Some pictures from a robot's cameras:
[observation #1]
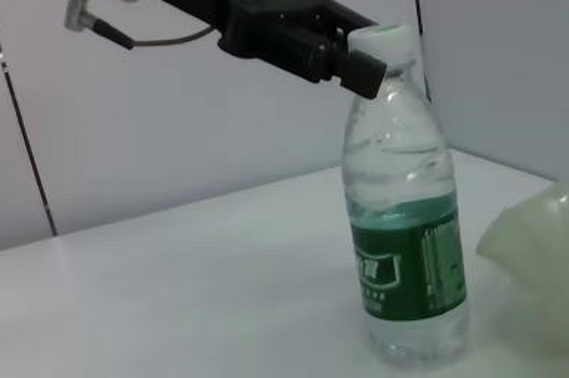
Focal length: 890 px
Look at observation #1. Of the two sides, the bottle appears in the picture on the right.
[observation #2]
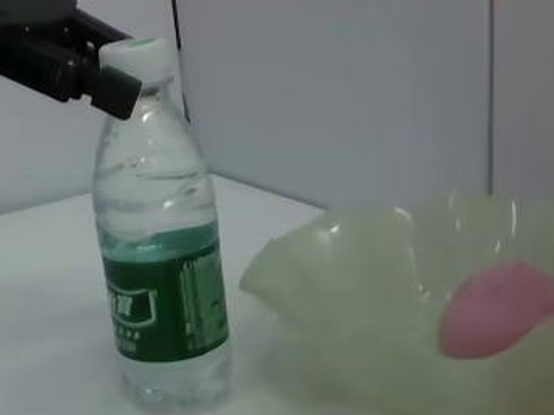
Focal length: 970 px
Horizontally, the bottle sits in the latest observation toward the left.
